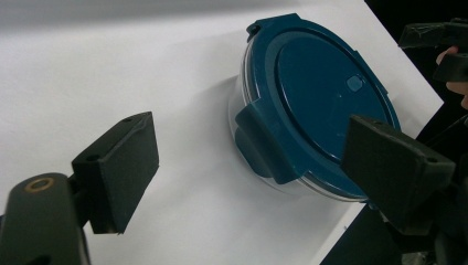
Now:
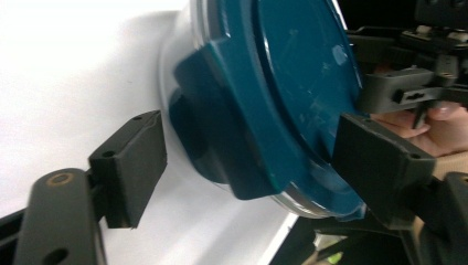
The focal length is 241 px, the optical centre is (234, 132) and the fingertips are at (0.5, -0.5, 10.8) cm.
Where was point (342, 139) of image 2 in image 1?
[352, 140]
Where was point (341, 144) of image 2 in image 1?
[351, 147]
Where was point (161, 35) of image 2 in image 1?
[227, 94]
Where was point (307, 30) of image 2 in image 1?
[319, 75]
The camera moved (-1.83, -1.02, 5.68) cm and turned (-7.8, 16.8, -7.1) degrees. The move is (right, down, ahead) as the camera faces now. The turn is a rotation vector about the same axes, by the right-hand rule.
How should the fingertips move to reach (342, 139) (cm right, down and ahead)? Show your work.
Same point in image 1: (352, 140)
Lens distortion: small
With the camera's turn undone = (352, 140) rotated by (7.8, -16.8, 7.1) degrees = (274, 117)
Disparity in x = 274 - 342 = -68 px
Pixels from centre = 274 - 234 = 40 px
Depth = (focal length × move right - pixels from centre × move ahead) / disparity = (241 × (-1.83) - 40 × 5.68) / (-68) = (-441.03 - 227.2) / (-68) = -668.23 / (-68) = 9.8 cm
Right of the camera = (x - centre x) × depth / focal length = (342 - 234) × 9.8 / 241 = 4.4 cm
Down from the camera = (y - centre y) × depth / focal length = (139 - 132) × 9.8 / 241 = 0.3 cm
From the fingertips = (right, down, depth) - fingertips = (4.4, 0.3, 9.8) - (0.5, -0.5, 10.8) = (3.9, 0.8, -1.0) cm
Would closing now pinch that exact spot? maybe
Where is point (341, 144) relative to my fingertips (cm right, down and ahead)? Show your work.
Same point in image 1: (351, 147)
Lens distortion: small
With the camera's turn undone = (351, 147) rotated by (7.8, -16.8, 7.1) degrees = (272, 123)
Disparity in x = 272 - 341 = -69 px
Pixels from centre = 272 - 234 = 38 px
Depth = (focal length × move right - pixels from centre × move ahead) / disparity = (241 × (-1.83) - 38 × 5.68) / (-69) = (-441.03 - 215.84) / (-69) = -656.87 / (-69) = 9.5 cm
Right of the camera = (x - centre x) × depth / focal length = (341 - 234) × 9.5 / 241 = 4.2 cm
Down from the camera = (y - centre y) × depth / focal length = (144 - 132) × 9.5 / 241 = 0.5 cm
From the fingertips = (right, down, depth) - fingertips = (4.2, 0.5, 9.5) - (0.5, -0.5, 10.8) = (3.7, 1.0, -1.3) cm
Would closing now pinch that exact spot? maybe
